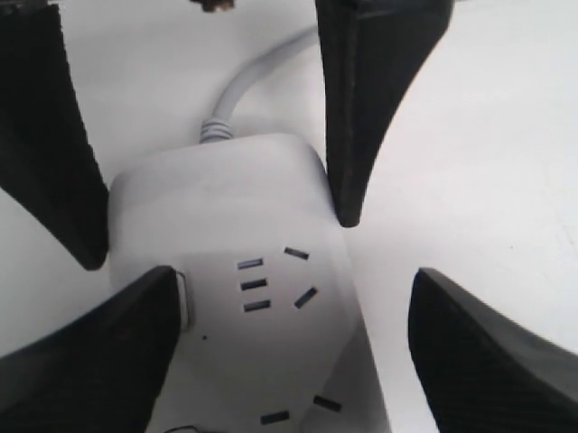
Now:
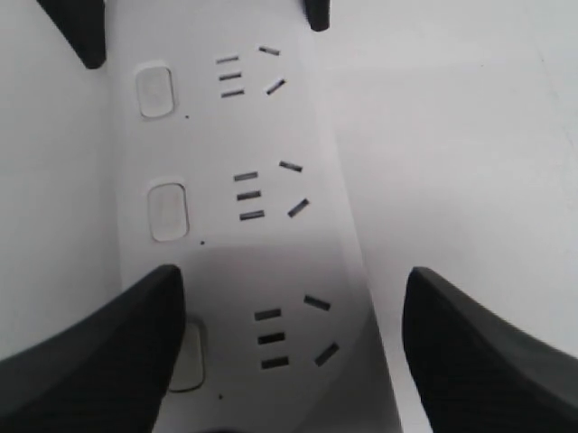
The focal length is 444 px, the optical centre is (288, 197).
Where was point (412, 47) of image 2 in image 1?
[436, 245]
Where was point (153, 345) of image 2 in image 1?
on the gripper
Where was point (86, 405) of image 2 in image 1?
on the gripper
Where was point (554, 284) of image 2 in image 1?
out of view
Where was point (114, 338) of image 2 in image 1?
on the gripper
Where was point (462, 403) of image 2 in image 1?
on the gripper
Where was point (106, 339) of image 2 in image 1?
on the gripper
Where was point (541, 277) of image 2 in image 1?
out of view
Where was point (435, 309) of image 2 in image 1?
on the gripper
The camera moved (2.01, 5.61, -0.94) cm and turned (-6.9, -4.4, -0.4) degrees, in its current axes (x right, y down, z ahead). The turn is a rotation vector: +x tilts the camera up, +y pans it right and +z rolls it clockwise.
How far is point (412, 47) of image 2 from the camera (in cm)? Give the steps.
In image 1: (436, 245)
Lens distortion: small
Without the rotation = (436, 245) rotated by (6.9, 4.4, 0.4) degrees = (474, 193)
Parallax in y = 193 - 47 = 146 px
Pixels from centre = 193 - 197 = -4 px
Depth = (focal length · move down - pixels from centre · move ahead) / parallax = (444 · 5.61 - (-4) · (-0.94)) / 146 = (2490.84 - 3.76) / 146 = 2487.08 / 146 = 17.0 cm
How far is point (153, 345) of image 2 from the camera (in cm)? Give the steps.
In image 1: it moves with the camera, so can't triangulate
Depth ≈ 8.7 cm
